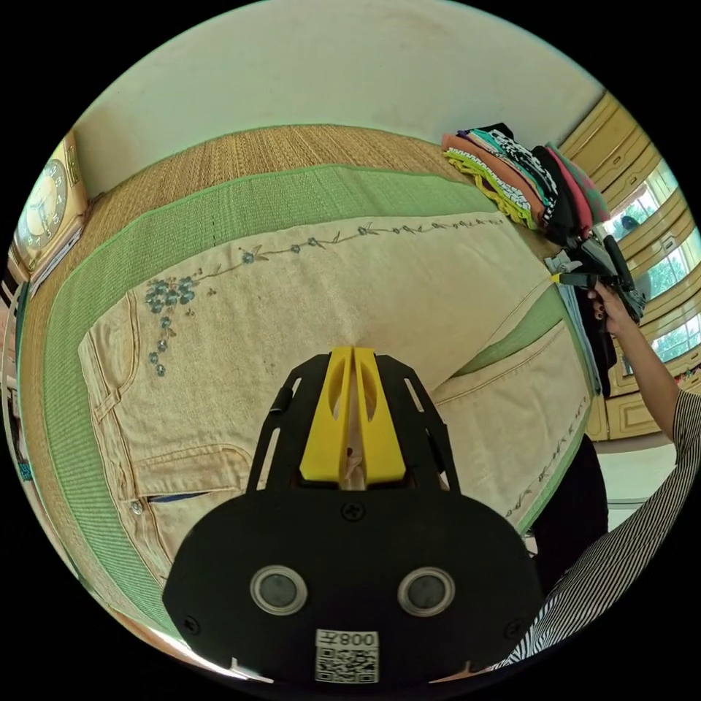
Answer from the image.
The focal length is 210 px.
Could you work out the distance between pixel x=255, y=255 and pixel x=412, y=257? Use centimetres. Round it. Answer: Roughly 19 centimetres.
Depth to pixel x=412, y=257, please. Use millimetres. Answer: Roughly 235 millimetres.
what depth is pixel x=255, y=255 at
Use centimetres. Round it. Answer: Roughly 19 centimetres.
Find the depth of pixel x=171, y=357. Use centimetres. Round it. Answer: Roughly 15 centimetres.
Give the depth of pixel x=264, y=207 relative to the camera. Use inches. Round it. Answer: Roughly 9 inches.
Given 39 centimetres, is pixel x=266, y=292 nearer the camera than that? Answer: Yes.
